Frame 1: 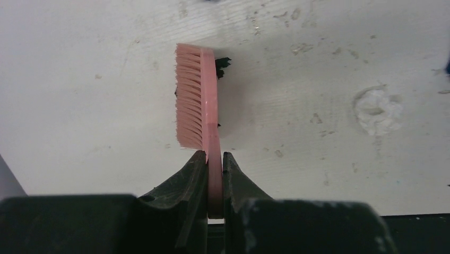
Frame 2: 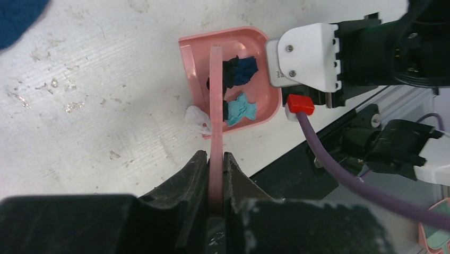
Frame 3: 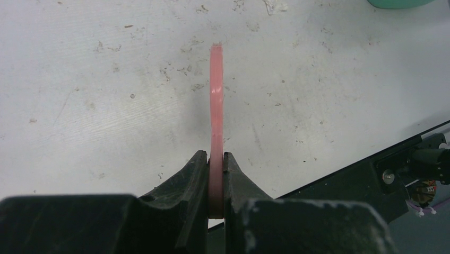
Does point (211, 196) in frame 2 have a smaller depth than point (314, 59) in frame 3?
yes
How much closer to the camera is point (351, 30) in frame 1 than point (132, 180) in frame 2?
109mm
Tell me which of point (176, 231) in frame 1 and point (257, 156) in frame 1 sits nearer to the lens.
point (176, 231) in frame 1
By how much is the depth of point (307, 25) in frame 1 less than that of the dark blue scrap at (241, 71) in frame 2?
114mm
